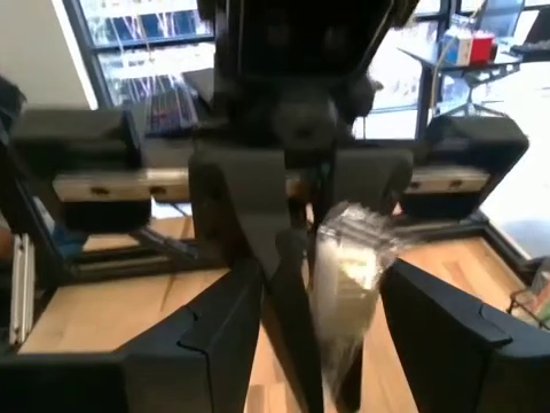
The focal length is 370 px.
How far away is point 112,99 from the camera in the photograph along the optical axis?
3.53 meters

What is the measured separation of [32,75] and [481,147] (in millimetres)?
3786

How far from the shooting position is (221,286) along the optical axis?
3.33 inches

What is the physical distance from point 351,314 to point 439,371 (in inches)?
1.08

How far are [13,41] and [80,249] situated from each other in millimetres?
3166

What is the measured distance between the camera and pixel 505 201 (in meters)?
2.23

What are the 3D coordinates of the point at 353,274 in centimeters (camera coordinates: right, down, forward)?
(2.0, 1.7, 9.3)

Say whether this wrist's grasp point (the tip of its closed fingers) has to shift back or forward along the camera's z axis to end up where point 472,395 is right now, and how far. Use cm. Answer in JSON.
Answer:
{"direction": "back", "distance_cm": 4.7}

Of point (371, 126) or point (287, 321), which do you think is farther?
point (371, 126)

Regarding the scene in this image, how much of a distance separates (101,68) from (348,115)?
12.588ft

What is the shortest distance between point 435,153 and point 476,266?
1.654ft

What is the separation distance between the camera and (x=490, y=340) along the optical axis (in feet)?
0.19

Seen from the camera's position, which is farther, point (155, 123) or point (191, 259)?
point (155, 123)

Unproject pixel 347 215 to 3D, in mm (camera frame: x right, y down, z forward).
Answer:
(21, 2, 104)

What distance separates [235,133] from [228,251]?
0.04 meters

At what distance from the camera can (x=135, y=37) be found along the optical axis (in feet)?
10.93

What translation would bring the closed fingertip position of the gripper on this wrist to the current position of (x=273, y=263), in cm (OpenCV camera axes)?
(-1.6, -0.1, 0.3)

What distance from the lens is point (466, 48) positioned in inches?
76.05

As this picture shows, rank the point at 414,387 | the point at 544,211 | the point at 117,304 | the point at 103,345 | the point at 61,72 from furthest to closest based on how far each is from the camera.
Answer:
the point at 61,72 → the point at 544,211 → the point at 117,304 → the point at 103,345 → the point at 414,387

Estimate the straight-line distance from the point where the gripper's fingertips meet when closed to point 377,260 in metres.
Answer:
0.02

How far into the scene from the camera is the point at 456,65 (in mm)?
1991

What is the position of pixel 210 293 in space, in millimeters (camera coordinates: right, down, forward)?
(-14, 19, 81)

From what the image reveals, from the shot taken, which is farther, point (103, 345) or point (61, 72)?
point (61, 72)

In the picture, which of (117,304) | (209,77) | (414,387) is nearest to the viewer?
(414,387)

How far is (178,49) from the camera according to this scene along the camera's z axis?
341.0cm

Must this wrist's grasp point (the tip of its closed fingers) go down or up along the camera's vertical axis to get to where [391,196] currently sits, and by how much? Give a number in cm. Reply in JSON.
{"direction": "up", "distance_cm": 2.2}

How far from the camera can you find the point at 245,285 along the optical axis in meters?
0.09
